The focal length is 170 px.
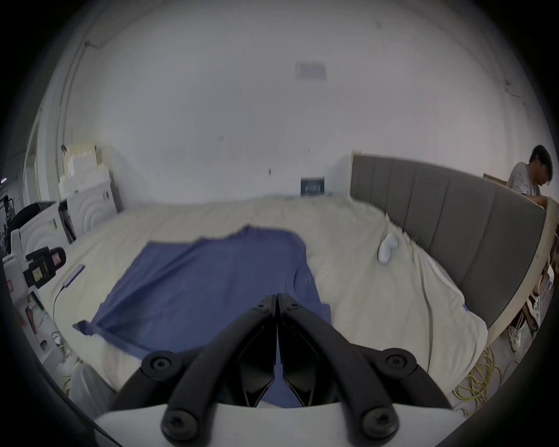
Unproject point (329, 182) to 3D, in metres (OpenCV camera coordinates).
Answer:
(0.374, -0.310, 1.182)

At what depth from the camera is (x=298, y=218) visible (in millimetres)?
732

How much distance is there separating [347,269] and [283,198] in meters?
0.739

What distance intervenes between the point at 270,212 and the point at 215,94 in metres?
0.979

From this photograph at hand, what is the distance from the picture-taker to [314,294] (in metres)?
0.349

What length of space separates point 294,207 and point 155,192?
4.066 ft

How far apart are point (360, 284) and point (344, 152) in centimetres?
103.2

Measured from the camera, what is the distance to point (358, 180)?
36.67 inches

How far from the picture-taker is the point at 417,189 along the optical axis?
17.17 inches

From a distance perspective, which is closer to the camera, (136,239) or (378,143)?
(136,239)

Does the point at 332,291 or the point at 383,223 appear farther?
the point at 383,223

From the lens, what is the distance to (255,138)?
105.6 centimetres

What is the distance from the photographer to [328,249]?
49.7 centimetres

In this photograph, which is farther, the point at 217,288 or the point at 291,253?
the point at 291,253

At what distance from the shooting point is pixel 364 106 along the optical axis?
0.930 metres

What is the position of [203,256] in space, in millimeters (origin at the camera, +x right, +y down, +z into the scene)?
(-243, 104, 487)

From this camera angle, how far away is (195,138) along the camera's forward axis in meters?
1.031

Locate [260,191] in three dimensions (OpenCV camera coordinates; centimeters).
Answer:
(-14.2, -24.4, 120.9)

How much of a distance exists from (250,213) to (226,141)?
0.632 meters

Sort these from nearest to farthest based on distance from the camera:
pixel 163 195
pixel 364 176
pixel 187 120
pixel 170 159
pixel 364 176, pixel 187 120, pixel 170 159, pixel 163 195

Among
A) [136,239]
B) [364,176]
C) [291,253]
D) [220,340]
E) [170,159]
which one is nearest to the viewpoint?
[220,340]

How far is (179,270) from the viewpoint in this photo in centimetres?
42.6

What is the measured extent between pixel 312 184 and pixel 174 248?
3.251ft
